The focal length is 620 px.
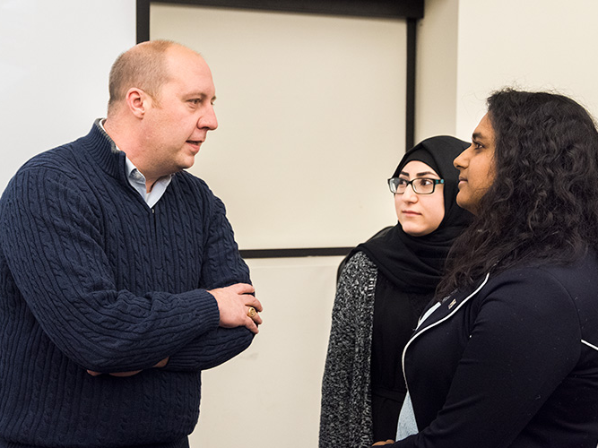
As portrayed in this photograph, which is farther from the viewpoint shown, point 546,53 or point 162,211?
point 546,53

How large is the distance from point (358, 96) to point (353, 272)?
1265 mm

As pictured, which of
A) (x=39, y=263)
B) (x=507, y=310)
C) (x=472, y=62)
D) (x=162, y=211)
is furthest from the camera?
(x=472, y=62)

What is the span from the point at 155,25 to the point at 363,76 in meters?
0.99

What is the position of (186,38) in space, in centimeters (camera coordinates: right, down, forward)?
(-49, -81, 272)

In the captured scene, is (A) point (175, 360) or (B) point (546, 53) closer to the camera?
(A) point (175, 360)

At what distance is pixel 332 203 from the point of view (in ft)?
9.74

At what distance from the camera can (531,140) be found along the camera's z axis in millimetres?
1199

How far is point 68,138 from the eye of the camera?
90.2 inches

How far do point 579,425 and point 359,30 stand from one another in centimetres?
226

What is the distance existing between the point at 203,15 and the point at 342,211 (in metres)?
1.09

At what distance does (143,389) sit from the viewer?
4.58 ft

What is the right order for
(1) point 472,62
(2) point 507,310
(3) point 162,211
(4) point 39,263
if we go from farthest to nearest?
(1) point 472,62
(3) point 162,211
(4) point 39,263
(2) point 507,310

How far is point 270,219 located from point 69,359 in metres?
1.59

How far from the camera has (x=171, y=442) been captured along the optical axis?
147 centimetres

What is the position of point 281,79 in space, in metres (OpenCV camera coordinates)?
(-0.08, -0.67, 2.86)

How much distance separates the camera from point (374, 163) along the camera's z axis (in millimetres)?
3029

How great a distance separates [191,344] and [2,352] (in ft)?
1.37

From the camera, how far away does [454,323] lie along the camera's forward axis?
1204 mm

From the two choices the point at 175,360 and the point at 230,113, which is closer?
the point at 175,360

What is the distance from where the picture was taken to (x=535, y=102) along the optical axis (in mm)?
1243

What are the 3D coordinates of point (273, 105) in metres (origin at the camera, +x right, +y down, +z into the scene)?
(-0.12, -0.55, 2.86)

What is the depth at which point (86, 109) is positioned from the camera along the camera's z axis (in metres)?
2.29
